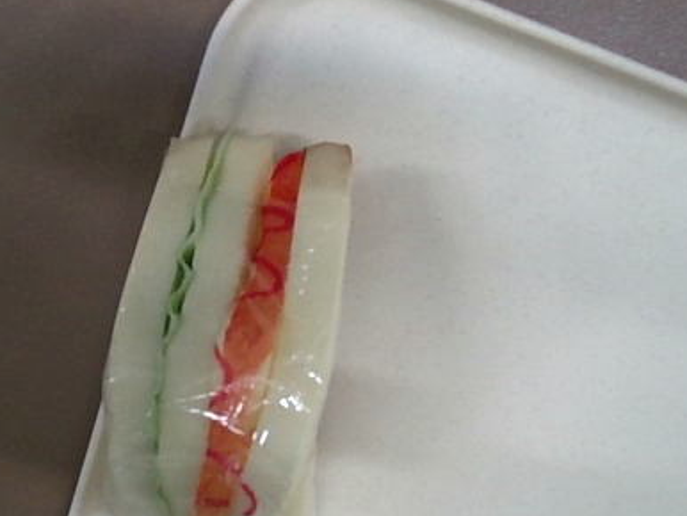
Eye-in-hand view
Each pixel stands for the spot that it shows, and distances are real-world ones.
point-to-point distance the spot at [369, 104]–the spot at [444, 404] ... 9 centimeters
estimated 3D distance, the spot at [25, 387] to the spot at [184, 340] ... 12 centimeters
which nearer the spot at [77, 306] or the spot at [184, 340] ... The spot at [184, 340]
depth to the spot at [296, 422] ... 13 centimeters
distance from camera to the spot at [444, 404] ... 22 centimeters
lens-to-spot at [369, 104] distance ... 19 centimeters
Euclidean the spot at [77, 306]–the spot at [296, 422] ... 11 centimeters
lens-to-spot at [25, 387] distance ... 22 centimeters
